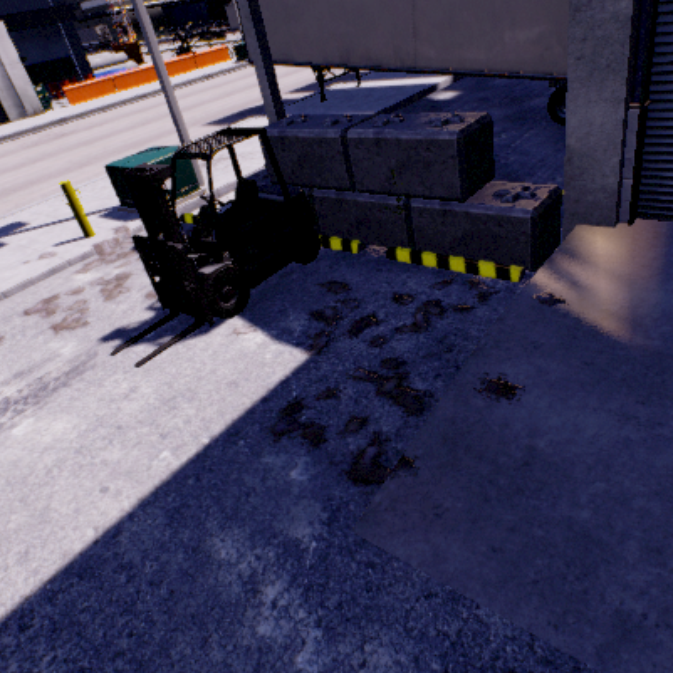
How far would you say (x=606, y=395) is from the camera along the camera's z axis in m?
4.64

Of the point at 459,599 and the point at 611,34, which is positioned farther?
the point at 611,34

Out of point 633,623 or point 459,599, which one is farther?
point 459,599

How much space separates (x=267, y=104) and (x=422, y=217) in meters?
4.25

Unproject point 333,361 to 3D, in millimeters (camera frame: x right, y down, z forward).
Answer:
(-16, 283, 6445)

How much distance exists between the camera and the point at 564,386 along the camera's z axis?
484cm

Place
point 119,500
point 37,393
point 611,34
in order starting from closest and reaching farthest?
point 119,500, point 611,34, point 37,393

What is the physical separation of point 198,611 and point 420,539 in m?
1.75

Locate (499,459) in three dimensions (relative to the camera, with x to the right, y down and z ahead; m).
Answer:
(1.40, 1.03, 4.52)

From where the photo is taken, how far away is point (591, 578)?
12.0 feet

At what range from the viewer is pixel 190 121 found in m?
22.7

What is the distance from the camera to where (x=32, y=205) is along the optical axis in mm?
14634

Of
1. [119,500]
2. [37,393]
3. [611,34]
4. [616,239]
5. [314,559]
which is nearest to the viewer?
[314,559]

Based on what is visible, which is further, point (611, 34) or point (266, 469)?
point (611, 34)

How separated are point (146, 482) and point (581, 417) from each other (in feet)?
13.6

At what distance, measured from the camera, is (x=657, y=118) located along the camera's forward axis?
625 cm

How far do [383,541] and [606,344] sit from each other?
284 centimetres

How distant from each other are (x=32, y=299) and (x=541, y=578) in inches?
369

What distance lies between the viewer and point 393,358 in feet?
20.5

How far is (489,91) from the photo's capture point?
18730mm

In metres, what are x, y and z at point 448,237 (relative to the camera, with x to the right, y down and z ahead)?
(1.69, -1.48, 7.80)

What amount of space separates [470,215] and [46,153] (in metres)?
21.3

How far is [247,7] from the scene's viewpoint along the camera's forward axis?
359 inches
